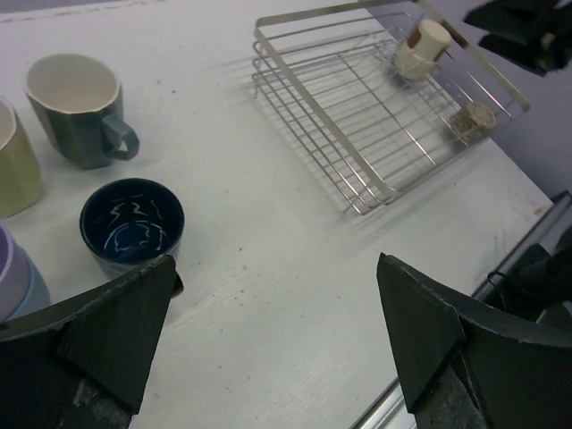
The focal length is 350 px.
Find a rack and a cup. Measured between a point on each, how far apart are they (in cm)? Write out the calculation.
Rack: at (374, 130), depth ≈ 60.4 cm
Cup: at (72, 89), depth ≈ 33.7 cm
Gap across the image ≈ 35.8 cm
Depth gap = 60.4 - 33.7 = 26.7 cm
Distance = √(gap across the image² + depth gap²) = √(35.8² + 26.7²) = 44.7 cm
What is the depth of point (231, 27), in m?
0.613
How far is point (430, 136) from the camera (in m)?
0.647
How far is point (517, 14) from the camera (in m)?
0.353
